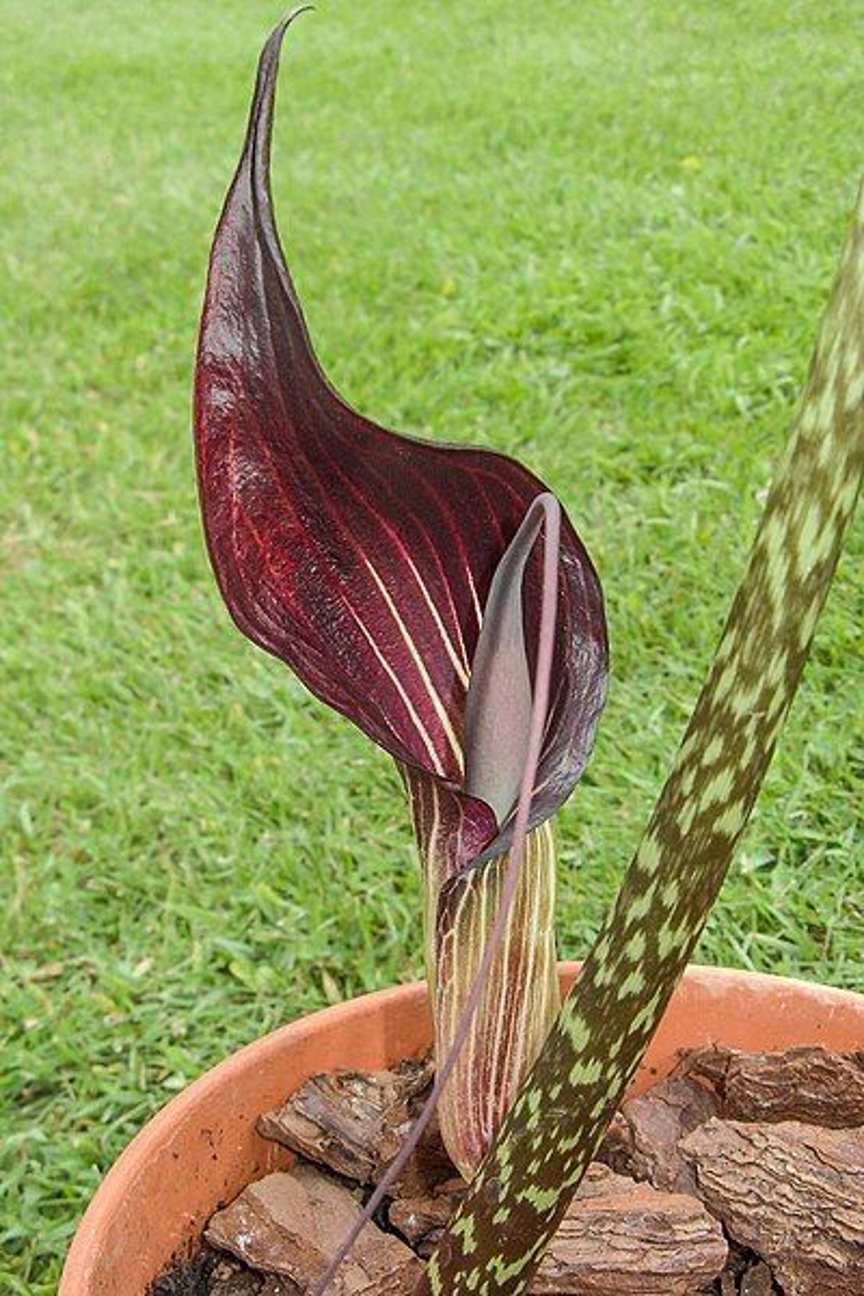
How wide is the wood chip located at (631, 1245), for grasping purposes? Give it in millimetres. 28
